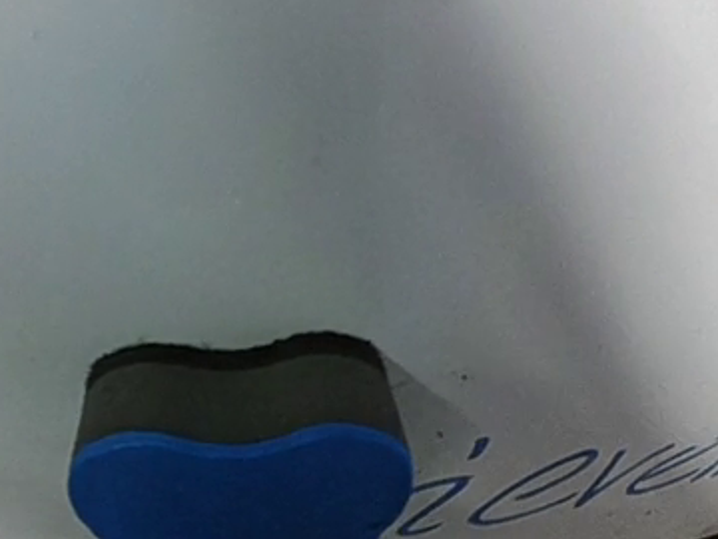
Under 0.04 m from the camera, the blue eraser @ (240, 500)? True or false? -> False.
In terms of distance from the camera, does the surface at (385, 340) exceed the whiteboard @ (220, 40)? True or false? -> True.
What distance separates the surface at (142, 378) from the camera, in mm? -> 77 mm.
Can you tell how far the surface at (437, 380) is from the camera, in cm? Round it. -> 10 cm.
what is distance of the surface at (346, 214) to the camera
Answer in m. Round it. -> 0.07 m.
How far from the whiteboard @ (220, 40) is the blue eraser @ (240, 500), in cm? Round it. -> 5 cm.
